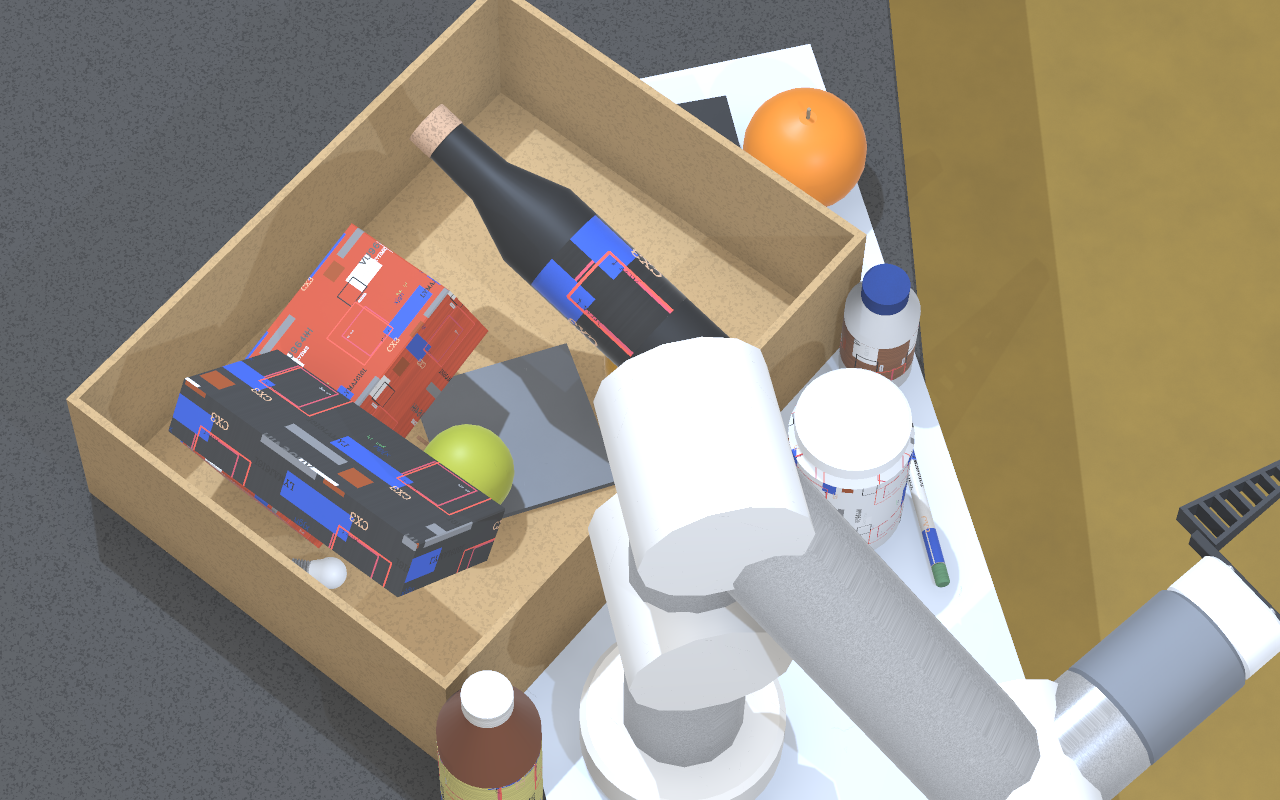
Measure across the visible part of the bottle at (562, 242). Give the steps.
Physical size: about 5.8 cm
Opposite edges: (527, 281), (592, 211)
Apparent size = sqrt((592 - 527)^2 + (281 - 211)^2) = 96 px
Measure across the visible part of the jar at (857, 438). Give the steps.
Physical size: about 8.9 cm
Opposite edges: (808, 385), (905, 490)
Apparent size = sqrt((905 - 808)^2 + (490 - 385)^2) = 143 px
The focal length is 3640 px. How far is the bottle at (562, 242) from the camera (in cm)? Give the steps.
Distance = focal length * physical size / apparent size = 3640 * 5.8 / 96 = 219.9 cm
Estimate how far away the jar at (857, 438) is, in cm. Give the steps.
Distance = focal length * physical size / apparent size = 3640 * 8.9 / 143 = 226.5 cm
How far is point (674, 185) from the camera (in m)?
2.363
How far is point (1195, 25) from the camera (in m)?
3.398
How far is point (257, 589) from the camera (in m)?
2.199
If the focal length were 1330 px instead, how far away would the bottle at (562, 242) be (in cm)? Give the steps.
Distance = focal length * physical size / apparent size = 1330 * 5.8 / 96 = 80.4 cm
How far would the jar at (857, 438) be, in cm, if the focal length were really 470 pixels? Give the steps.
Distance = focal length * physical size / apparent size = 470 * 8.9 / 143 = 29.3 cm
